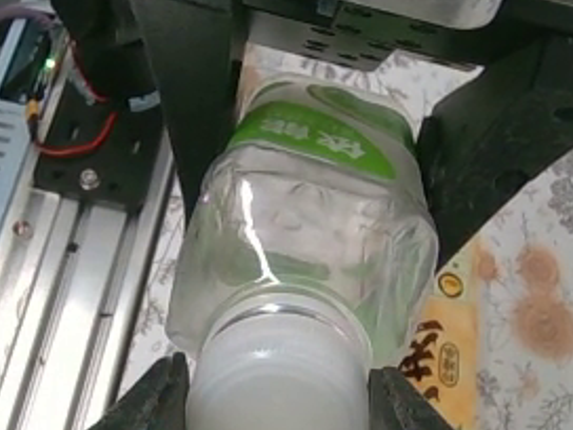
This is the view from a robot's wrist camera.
> I wonder if the ribbed metal rail at 13,323 is further away from the camera than the white cap at 274,405. (yes/no)
yes
> the depth at the surface at 51,205?
It's roughly 0.518m from the lens.
> The surface at 209,203 or the surface at 323,91: which one is nearer the camera?
Closer: the surface at 209,203
> Guess how far the surface at 317,91 is from the lens.
The surface at 317,91 sits about 0.218m away.
